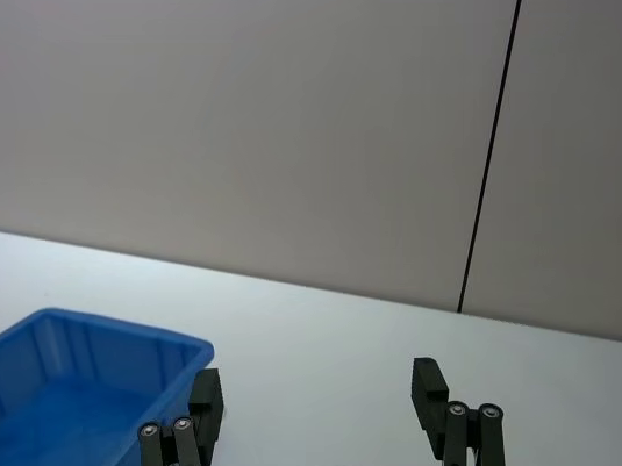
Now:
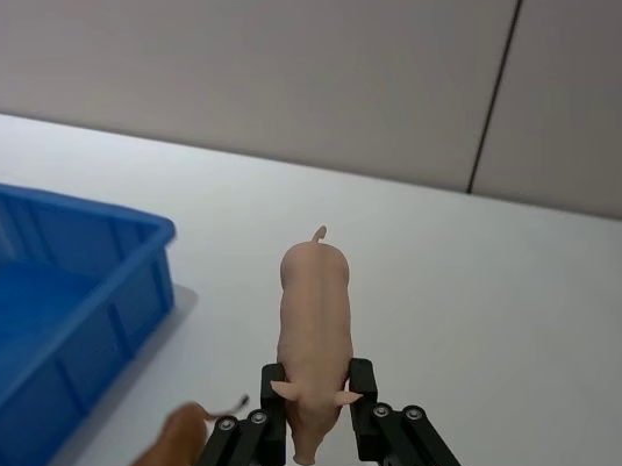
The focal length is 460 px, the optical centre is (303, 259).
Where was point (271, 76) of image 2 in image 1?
[285, 213]
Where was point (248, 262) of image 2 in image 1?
[269, 377]
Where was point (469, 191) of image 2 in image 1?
[459, 310]
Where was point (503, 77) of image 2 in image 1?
[481, 217]
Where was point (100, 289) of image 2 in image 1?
[156, 405]
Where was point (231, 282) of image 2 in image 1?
[256, 396]
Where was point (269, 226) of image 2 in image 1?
[285, 343]
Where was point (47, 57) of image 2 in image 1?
[91, 194]
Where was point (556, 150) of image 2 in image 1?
[531, 276]
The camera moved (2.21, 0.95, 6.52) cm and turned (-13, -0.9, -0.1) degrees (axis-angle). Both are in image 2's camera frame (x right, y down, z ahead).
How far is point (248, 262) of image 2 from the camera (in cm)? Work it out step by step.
Same point in image 1: (269, 377)
Lens distortion: small
With the camera's turn undone = (269, 377) rotated by (13, 0.9, 0.1) degrees = (277, 270)
Shift in x = 277 - 248 = 29 px
Pixels from centre = 277 - 303 = -26 px
Depth = (focal length · move right - pixels from centre · move ahead) / shift = (460 · 2.21 - (-26) · 6.52) / 29 = (1016.6 - (-169.52)) / 29 = 1186.12 / 29 = 40.9 cm
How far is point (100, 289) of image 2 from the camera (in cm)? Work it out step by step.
Same point in image 1: (156, 405)
Lens distortion: small
With the camera's turn undone = (156, 405) rotated by (13, 0.9, 0.1) degrees = (170, 295)
Shift in x = 170 - 100 = 70 px
Pixels from centre = 170 - 303 = -133 px
Depth = (focal length · move right - pixels from centre · move ahead) / shift = (460 · 2.21 - (-133) · 6.52) / 70 = (1016.6 - (-867.16)) / 70 = 1883.76 / 70 = 26.9 cm
